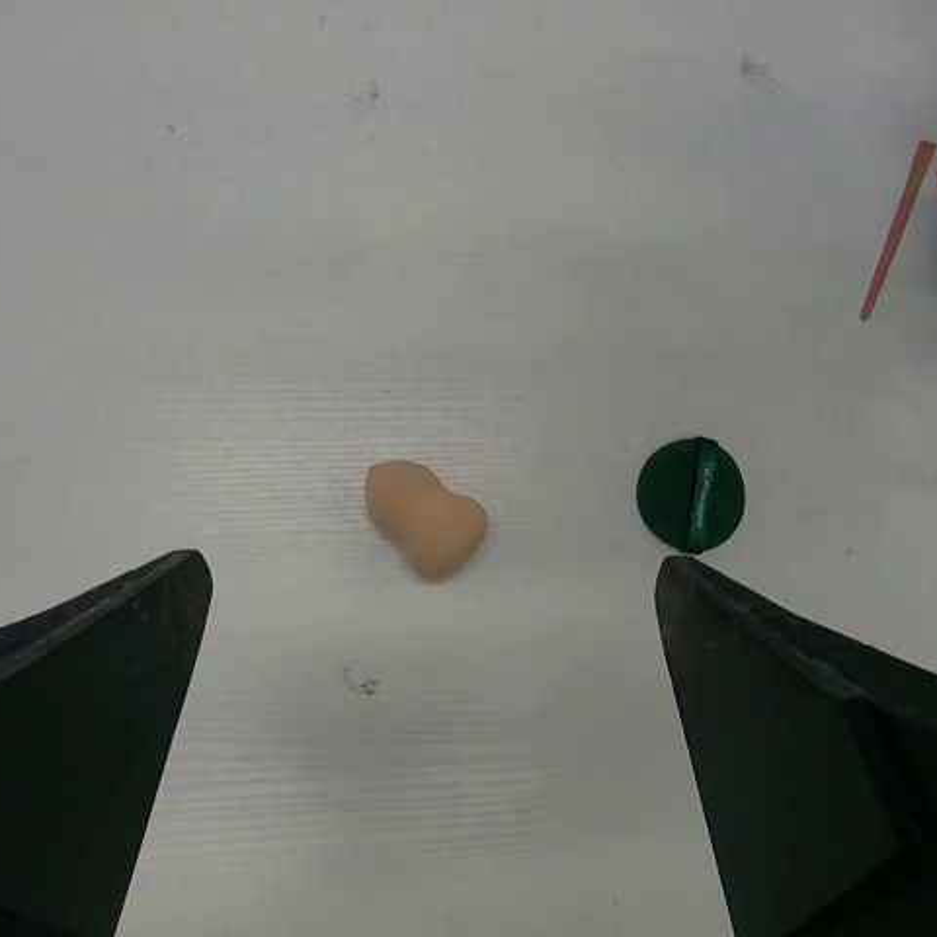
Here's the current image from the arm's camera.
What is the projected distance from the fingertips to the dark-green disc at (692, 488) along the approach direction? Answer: Roughly 14 centimeters ahead of the tips.
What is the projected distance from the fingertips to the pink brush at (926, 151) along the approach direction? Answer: Roughly 30 centimeters ahead of the tips.
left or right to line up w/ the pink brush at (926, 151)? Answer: Confirmed: right.
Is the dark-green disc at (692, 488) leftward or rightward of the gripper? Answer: I'm going with right.
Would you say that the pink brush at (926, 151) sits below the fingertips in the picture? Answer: No.
